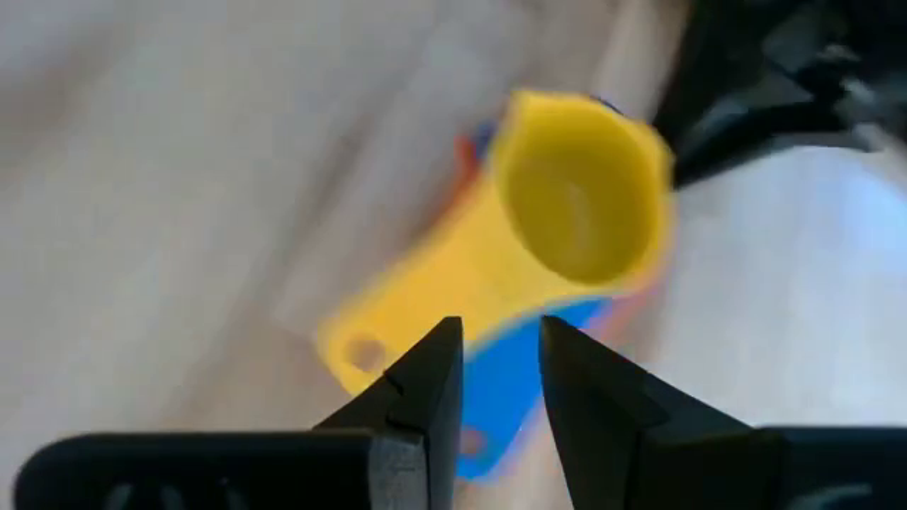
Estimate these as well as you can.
The yellow cup — how much sideways and how much up or down to line up in centimeters? Answer in a sentence.
Answer:
To center the yellow cup on the tool axis, the gripper moves 2.1 centimeters to the right and 0.3 centimeters up.
how far is the yellow cup in front of gripper along the direction its pointing
Give it in centimeters. Answer in a sentence.
Answer:
The gripper's remaining advance to be level with the yellow cup is 6.3 centimeters.
